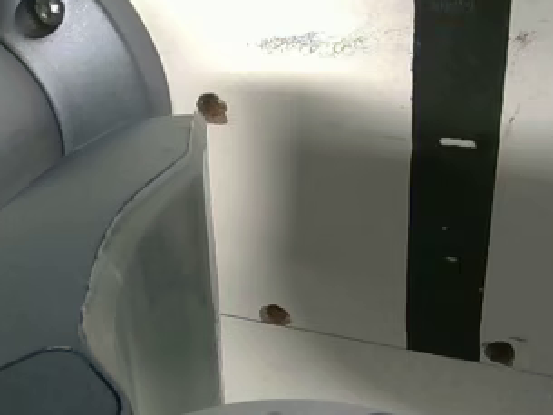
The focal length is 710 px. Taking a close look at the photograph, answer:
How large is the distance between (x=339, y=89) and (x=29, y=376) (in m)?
0.120

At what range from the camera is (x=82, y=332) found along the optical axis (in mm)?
76

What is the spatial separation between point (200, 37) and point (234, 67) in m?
0.012

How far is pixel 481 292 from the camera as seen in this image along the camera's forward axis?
0.636ft

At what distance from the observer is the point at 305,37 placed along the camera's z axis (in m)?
0.170

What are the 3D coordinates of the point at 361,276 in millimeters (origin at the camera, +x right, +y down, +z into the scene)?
(23, 19, 203)

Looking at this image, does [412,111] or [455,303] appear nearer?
[412,111]

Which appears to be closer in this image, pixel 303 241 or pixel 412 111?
pixel 412 111

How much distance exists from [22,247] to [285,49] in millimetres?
102

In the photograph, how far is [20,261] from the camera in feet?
0.280

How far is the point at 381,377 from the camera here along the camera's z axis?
22.1cm

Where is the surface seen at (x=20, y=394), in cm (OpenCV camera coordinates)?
(-2.6, 1.9, 7.0)

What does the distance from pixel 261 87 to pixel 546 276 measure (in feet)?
0.281

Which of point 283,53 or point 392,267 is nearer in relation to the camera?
point 283,53

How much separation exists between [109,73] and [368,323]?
0.337 ft

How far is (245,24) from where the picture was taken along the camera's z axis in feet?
0.566

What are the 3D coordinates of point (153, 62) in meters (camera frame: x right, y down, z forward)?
(-0.032, -0.038, 0.182)

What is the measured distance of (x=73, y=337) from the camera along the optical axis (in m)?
0.075

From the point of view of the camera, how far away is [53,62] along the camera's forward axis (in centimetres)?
17.2

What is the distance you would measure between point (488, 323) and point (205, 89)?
0.323 feet

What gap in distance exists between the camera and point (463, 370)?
21.0cm
